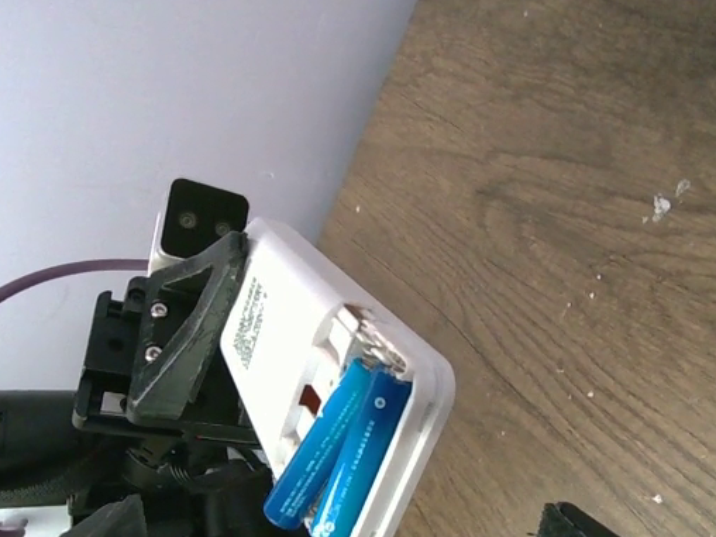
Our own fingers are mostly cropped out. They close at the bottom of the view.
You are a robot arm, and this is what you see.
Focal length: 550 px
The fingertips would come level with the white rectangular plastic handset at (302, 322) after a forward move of 5.9 cm.
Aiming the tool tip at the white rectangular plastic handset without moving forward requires 1.6 cm to the left and 1.5 cm up.
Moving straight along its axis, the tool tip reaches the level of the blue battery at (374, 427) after 2.3 cm.
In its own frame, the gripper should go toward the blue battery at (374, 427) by 0.2 cm to the right and 0.7 cm up.
